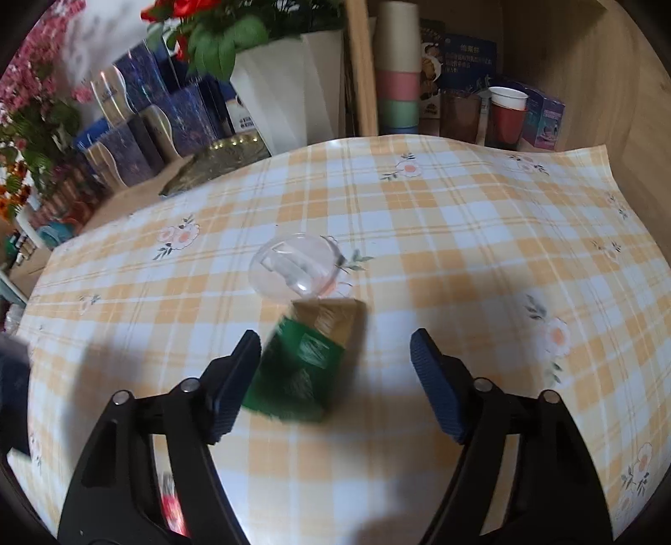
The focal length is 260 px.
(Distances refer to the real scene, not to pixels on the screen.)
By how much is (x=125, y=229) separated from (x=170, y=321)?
0.769 feet

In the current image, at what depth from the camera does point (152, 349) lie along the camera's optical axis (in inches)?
6.50

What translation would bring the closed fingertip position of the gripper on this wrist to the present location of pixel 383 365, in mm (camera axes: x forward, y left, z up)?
(15, -27, -21)

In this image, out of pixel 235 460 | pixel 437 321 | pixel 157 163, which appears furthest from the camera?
pixel 157 163

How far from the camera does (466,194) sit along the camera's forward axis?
232mm

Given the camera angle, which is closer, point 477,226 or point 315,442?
point 315,442

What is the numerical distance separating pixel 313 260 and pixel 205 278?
0.10 m

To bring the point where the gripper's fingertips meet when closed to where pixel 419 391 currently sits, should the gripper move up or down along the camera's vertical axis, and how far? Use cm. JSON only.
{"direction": "down", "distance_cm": 3.3}

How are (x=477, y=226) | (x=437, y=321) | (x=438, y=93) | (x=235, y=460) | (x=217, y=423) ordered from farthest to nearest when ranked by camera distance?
(x=438, y=93)
(x=477, y=226)
(x=437, y=321)
(x=235, y=460)
(x=217, y=423)

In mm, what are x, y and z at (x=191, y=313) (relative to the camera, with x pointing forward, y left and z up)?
(184, 117, -36)

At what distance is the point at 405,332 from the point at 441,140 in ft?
0.90

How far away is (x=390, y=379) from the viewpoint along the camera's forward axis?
13.8 cm

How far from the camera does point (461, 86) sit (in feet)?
1.40

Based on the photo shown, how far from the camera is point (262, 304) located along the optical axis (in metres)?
0.18

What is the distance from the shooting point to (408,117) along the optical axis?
307 mm

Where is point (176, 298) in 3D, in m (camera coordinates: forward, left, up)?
(0.195, 0.141, -0.026)

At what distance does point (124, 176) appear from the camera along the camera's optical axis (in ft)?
1.51

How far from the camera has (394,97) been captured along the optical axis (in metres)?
0.28

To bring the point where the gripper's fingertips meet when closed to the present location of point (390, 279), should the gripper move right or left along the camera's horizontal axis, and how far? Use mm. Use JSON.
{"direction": "right", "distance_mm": 38}

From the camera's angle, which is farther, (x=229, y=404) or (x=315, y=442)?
(x=315, y=442)

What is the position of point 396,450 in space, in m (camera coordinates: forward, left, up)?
(0.111, -0.032, -0.097)

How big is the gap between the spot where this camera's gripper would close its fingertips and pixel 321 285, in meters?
0.06

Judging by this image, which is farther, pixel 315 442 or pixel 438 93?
pixel 438 93

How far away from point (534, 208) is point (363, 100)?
0.23 m

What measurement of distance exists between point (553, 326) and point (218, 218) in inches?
12.89

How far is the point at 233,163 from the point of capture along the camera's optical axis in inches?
16.29

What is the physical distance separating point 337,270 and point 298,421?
0.11 m
